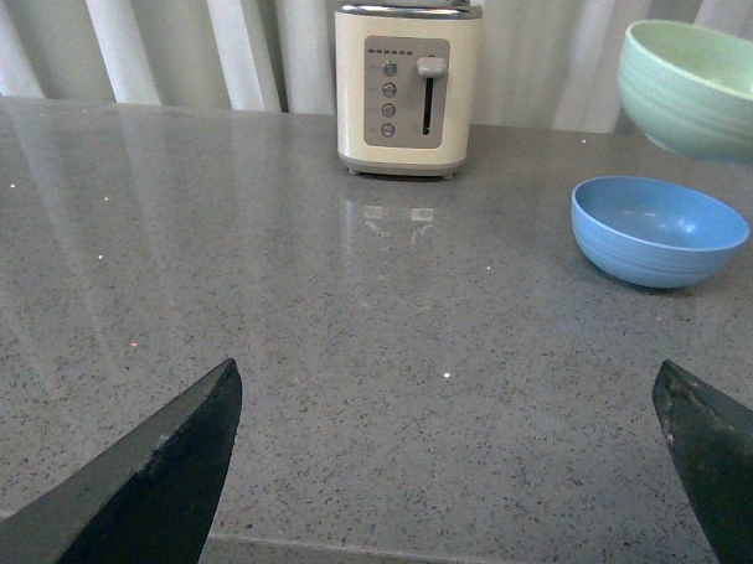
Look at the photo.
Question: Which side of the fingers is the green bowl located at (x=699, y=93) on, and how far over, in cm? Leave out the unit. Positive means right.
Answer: 17.4

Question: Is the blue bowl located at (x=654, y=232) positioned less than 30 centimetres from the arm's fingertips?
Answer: No.

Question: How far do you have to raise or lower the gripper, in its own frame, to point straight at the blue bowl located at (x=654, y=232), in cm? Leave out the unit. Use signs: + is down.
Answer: 12.3

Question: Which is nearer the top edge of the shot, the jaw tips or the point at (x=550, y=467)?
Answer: The jaw tips.

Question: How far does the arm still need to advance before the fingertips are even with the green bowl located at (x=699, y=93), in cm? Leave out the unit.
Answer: 23.3

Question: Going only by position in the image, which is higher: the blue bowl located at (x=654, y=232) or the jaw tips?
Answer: The blue bowl located at (x=654, y=232).

